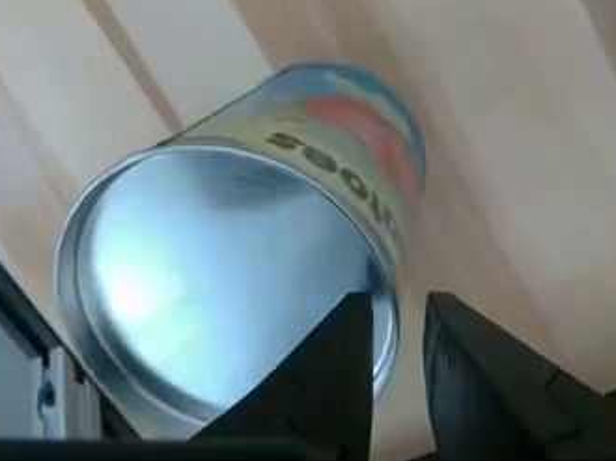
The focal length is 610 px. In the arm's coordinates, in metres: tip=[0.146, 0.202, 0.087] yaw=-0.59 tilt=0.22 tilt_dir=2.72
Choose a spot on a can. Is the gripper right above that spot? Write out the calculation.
Can: at (243, 224)
Spot straight below the gripper: (441, 158)
Error right in the picture ≈ -0.033 m
Error up in the picture ≈ 0.012 m (measured parallel to the ground, though from here the point appears below the landing spot)
Picture right, in the arm's axes = (cos(yaw), sin(yaw)) = (cos(-0.59), sin(-0.59)) = (0.831, -0.556)
Picture up, in the arm's axes = (-sin(yaw), cos(yaw)) = (0.556, 0.831)
Move = error right · picture right + error up · picture up = -0.033 · (0.831, -0.556) + 0.012 · (0.556, 0.831) = (-0.021, 0.028) m
New position = tip + move = (0.146, 0.202) + (-0.021, 0.028) = (0.125, 0.230) m
Distance to move = √((-0.021)² + 0.028²) = 0.035 m
Lined up (within 0.02 m)? 0.035 ≥ 0.02, so no
